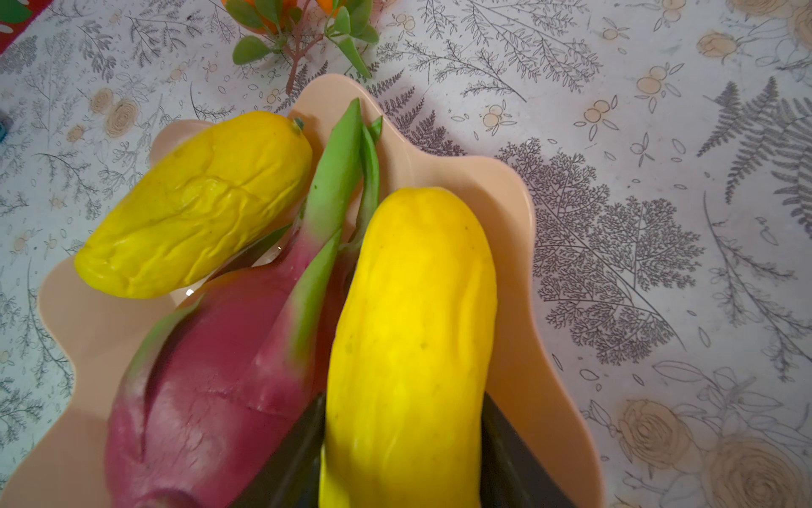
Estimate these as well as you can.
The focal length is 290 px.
Horizontally in the image, which side of the bowl @ 97,325 is the gripper on?
Answer:
right
so is the yellow fruit @ 209,196 more than 20cm from the fingertips in a straight line or what?
Answer:
no
Using the bowl @ 97,325 as the origin, is the yellow fruit @ 209,196 up or down along the image's vertical axis?
Answer:
up
